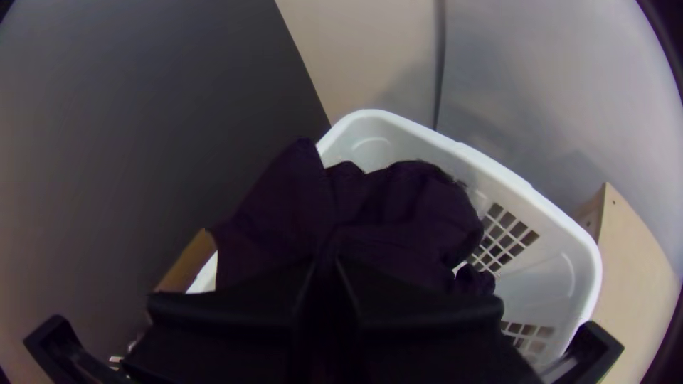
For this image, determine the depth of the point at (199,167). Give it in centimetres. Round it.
78 centimetres.
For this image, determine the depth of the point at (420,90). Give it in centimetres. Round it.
56 centimetres.
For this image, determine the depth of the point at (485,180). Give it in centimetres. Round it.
25 centimetres.
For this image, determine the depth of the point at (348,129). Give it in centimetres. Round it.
33 centimetres.
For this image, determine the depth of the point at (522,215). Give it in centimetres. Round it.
23 centimetres.
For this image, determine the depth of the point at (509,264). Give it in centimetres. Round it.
29 centimetres.
